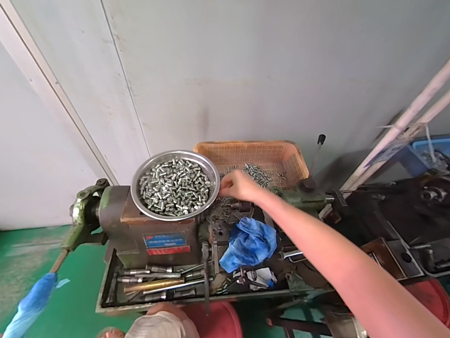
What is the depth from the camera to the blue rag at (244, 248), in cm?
44.2
